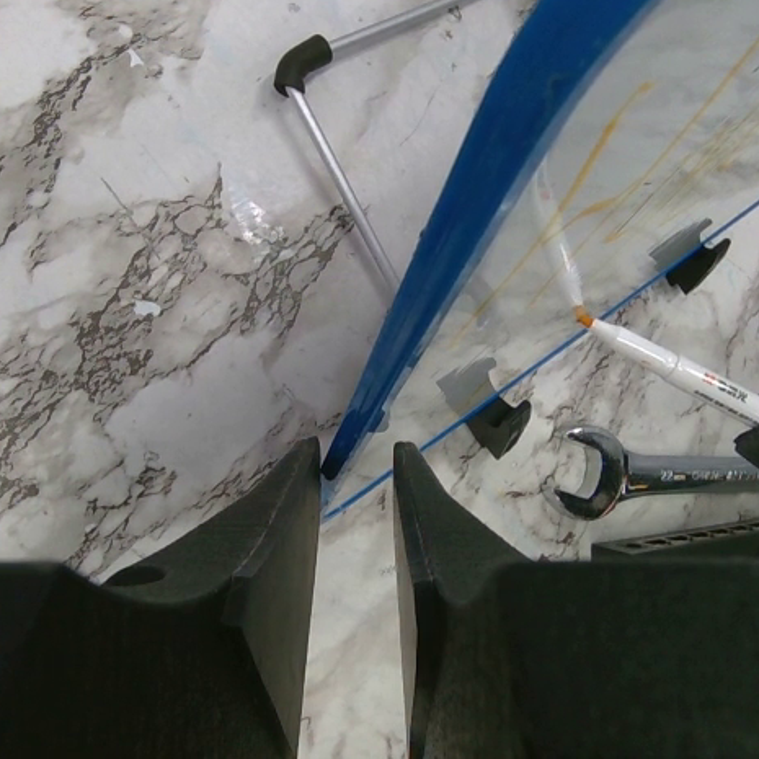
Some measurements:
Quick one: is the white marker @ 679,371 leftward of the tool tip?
No
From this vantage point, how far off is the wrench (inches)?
11.4 inches, roughly.
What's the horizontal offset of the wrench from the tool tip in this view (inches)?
Best guess: 4.5 inches to the right.
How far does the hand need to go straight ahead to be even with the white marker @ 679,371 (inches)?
That'd be 2.0 inches.
